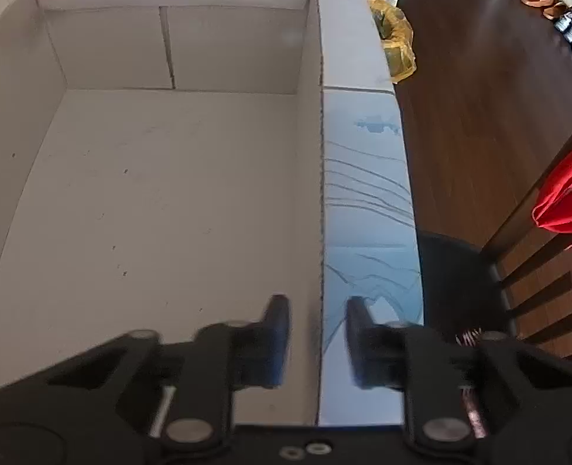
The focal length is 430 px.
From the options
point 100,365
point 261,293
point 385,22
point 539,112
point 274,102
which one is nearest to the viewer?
point 100,365

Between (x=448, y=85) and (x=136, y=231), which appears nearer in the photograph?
(x=136, y=231)

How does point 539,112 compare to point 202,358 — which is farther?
point 539,112

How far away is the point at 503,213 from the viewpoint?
1.18 m

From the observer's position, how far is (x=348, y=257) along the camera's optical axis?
27.1 centimetres

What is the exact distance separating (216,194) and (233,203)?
1.4cm

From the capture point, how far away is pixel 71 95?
32.5 centimetres

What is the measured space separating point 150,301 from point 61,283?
0.06 m

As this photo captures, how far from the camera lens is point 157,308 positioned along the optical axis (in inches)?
9.71

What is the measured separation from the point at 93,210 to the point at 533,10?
8.032 feet

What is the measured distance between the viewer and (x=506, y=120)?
1387 millimetres

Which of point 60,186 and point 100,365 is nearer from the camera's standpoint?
point 100,365

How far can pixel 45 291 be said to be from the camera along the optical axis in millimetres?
244

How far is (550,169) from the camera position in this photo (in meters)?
0.47

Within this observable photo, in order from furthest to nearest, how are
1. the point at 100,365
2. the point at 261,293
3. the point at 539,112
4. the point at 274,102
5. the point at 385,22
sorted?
the point at 539,112 → the point at 385,22 → the point at 274,102 → the point at 261,293 → the point at 100,365

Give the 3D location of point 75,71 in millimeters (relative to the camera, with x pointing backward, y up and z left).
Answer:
(-309, 127, 174)

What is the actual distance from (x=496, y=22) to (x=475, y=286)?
1.71 meters

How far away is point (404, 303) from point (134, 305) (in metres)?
0.16

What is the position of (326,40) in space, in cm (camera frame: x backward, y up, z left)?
(-37.9, 17.9, -3.7)

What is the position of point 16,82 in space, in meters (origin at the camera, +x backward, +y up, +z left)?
(-0.249, 0.099, 0.190)

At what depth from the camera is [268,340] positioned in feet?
0.33

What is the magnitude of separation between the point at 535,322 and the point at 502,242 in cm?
33.4

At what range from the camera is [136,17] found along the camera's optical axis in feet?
0.86
